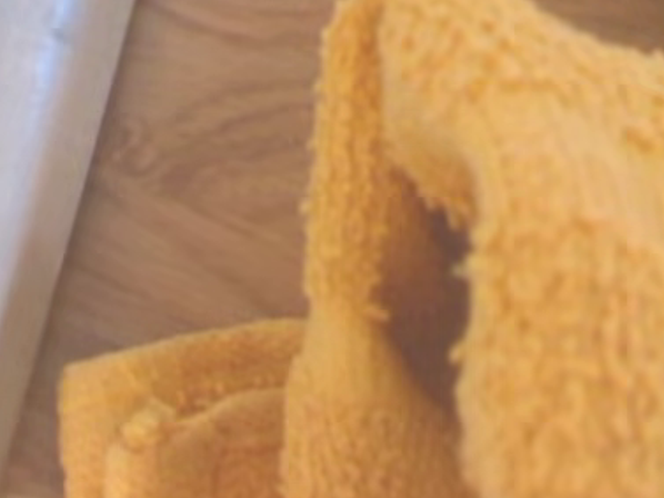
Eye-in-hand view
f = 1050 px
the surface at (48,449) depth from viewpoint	17.2 cm
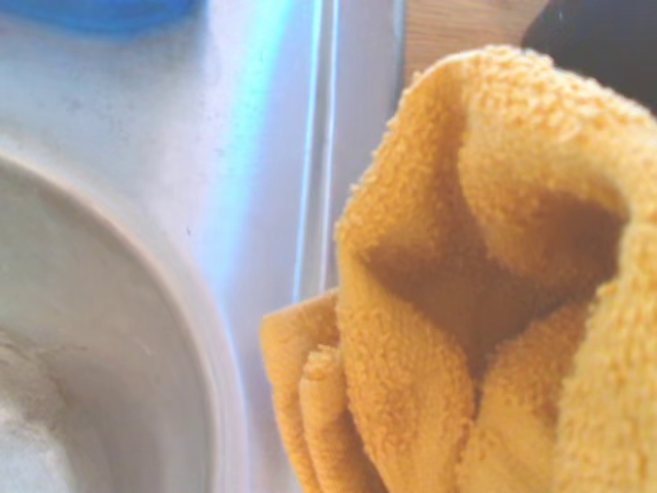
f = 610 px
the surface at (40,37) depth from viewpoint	16.9 cm
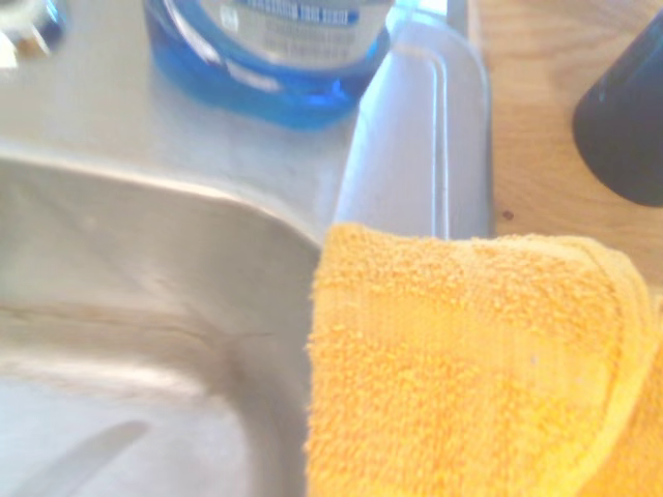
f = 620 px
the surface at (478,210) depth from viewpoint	26.9 cm
